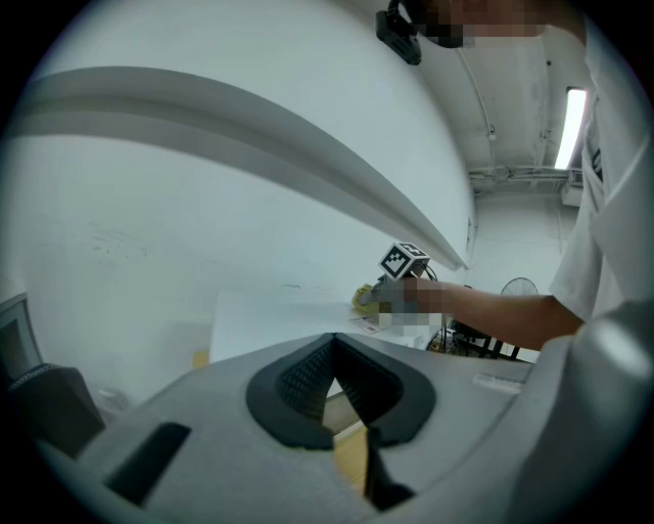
> Depth to the spot at [299, 211], please.
[A] 35.1 centimeters
[B] 13.8 centimeters
[C] 22.0 centimeters
[D] 55.9 centimeters
D
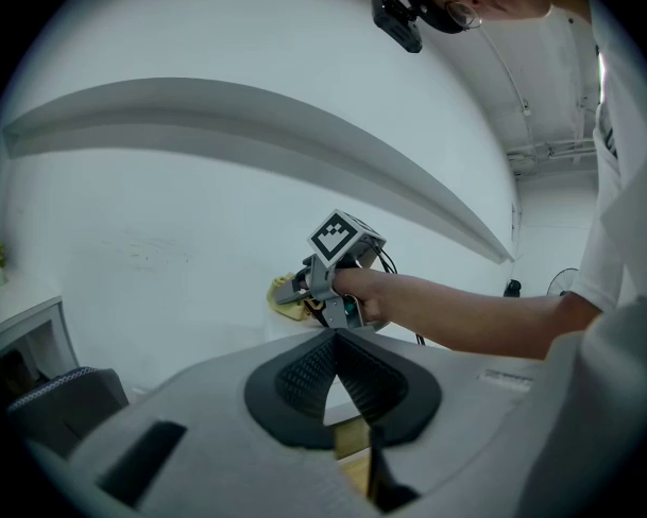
> Depth to the spot at [460, 259], please.
[A] 95.1 centimeters
[B] 250.1 centimeters
[C] 405.7 centimeters
[D] 154.2 centimeters
A
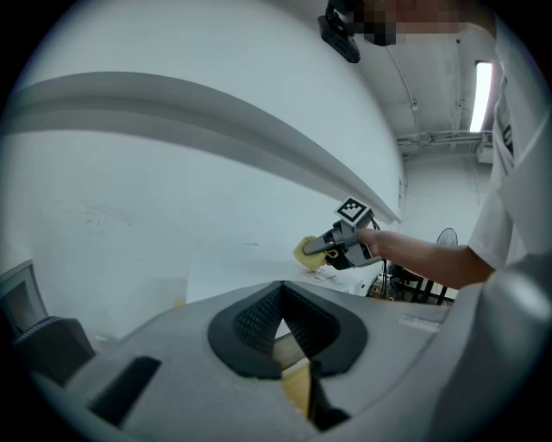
> Depth to the spot at [230, 211], please.
[A] 233.9 centimeters
[B] 110.8 centimeters
[C] 52.5 centimeters
[D] 493.7 centimeters
C
